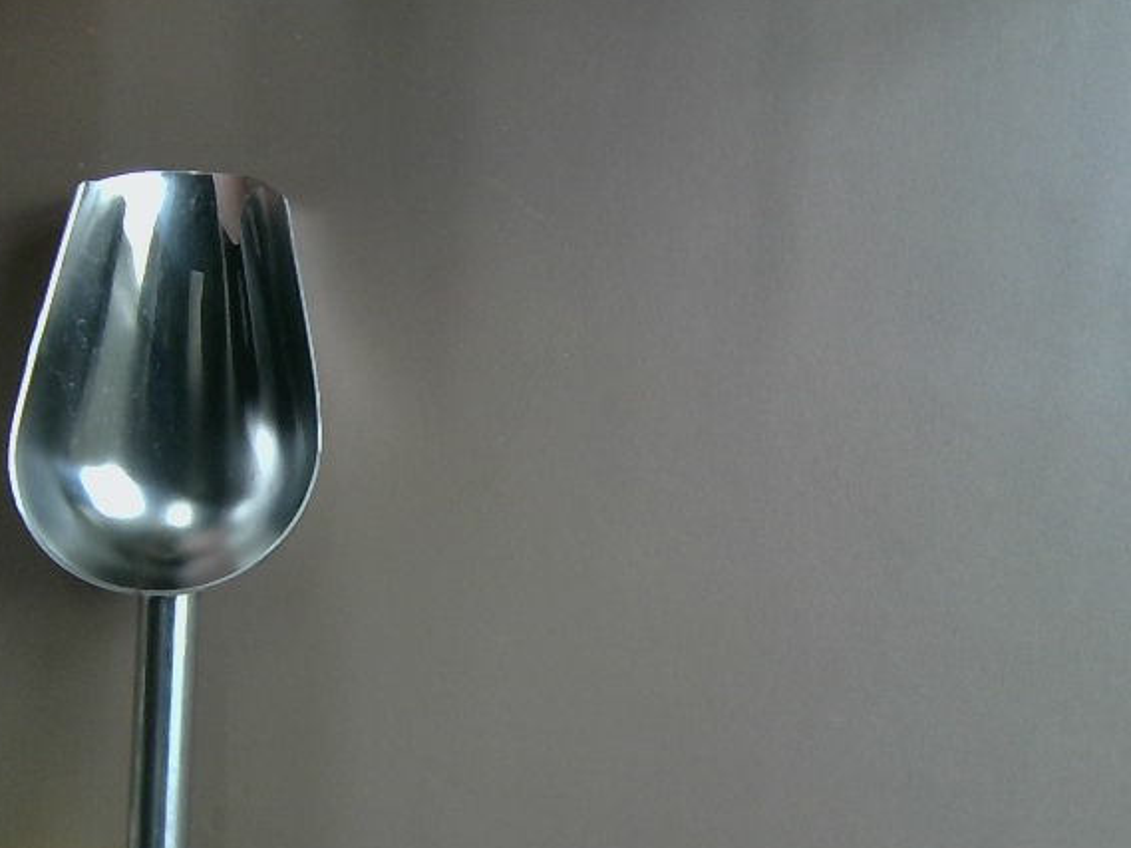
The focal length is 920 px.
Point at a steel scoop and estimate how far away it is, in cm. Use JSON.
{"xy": [163, 455], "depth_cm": 32.1}
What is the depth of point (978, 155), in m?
0.360
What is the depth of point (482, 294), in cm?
34.5
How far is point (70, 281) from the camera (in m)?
0.306
